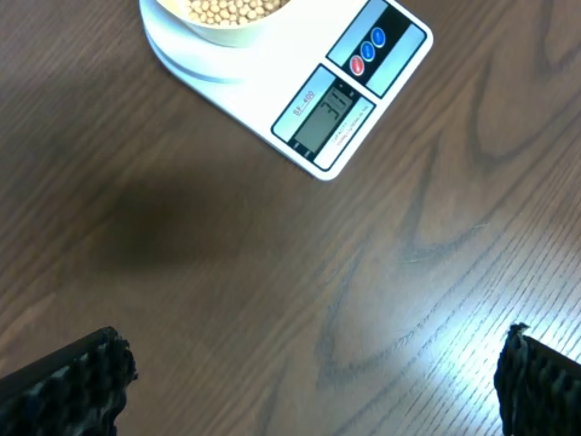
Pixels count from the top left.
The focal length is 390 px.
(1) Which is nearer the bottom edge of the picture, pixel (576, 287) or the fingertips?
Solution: the fingertips
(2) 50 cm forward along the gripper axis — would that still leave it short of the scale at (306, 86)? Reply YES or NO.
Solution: NO
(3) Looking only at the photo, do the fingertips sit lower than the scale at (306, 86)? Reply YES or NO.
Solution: YES
